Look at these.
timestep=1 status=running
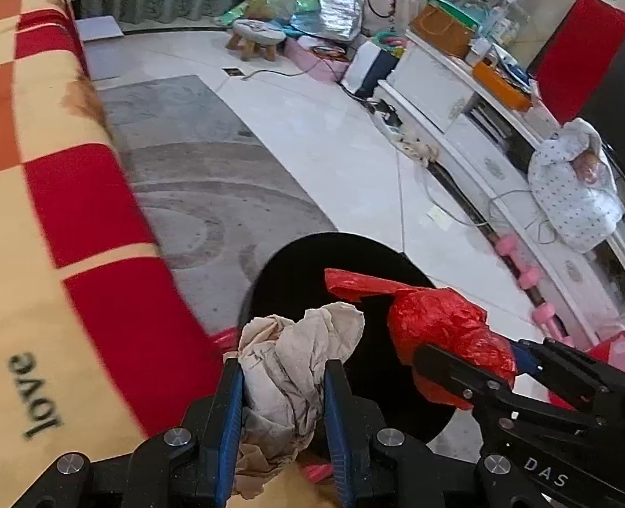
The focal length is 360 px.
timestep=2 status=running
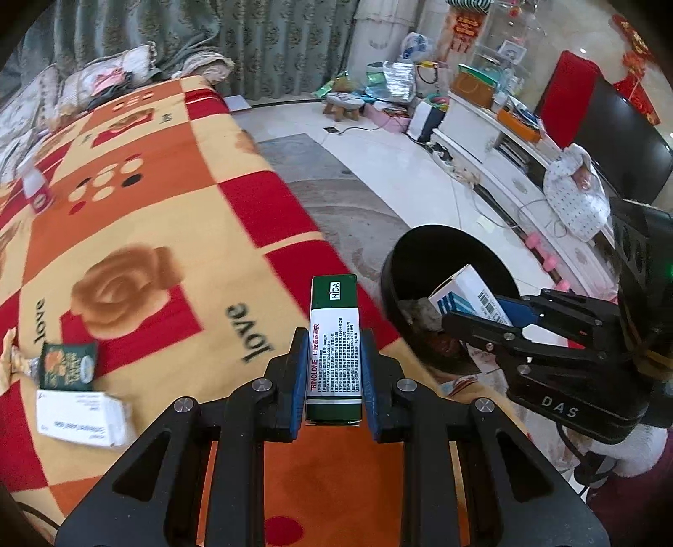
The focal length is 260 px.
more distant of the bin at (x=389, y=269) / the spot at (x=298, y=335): bin at (x=389, y=269)
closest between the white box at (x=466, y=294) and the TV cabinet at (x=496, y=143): white box
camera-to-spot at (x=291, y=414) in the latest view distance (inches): 2.7
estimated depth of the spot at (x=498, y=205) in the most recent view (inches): 50.5
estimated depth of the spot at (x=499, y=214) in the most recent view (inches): 49.9
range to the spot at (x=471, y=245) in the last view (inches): 13.2
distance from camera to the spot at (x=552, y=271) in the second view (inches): 42.1
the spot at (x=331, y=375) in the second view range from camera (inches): 3.9
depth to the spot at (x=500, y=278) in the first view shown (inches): 49.8
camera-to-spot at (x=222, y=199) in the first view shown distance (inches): 37.0
